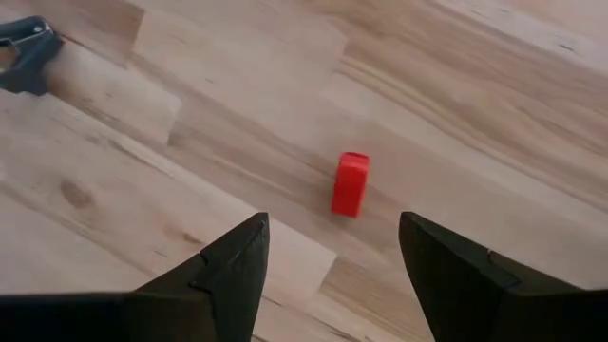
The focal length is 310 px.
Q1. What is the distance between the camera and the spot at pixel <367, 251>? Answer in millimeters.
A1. Approximately 206 millimeters

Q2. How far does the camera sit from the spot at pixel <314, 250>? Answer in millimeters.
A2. Approximately 214 millimeters

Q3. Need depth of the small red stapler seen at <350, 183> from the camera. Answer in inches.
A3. Approximately 7.1 inches

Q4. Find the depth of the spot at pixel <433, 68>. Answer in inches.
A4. Approximately 7.2 inches

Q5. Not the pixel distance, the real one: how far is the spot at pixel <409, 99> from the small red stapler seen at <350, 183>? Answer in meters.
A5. Approximately 0.064 meters

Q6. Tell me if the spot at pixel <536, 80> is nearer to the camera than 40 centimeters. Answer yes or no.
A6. Yes

